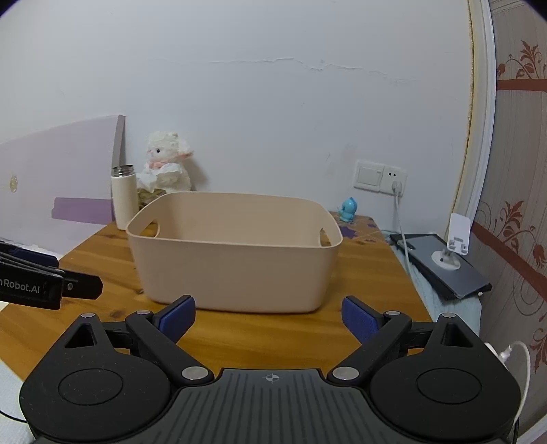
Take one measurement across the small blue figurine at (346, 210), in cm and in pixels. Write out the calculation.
Actual size ≈ 7.2 cm
Endpoints: (343, 221), (352, 197)
Size in the image = √((352 - 343)² + (221 - 197)²) = 26 px
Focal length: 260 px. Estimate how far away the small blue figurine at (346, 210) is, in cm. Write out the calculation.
Depth = focal length · actual size / size in the image = 260 · 7.2 / 26 = 72.0 cm
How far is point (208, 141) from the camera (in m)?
0.718
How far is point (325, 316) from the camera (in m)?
0.357
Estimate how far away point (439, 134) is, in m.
0.630
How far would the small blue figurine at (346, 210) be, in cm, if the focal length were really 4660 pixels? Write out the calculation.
Depth = focal length · actual size / size in the image = 4660 · 7.2 / 26 = 1290.5 cm
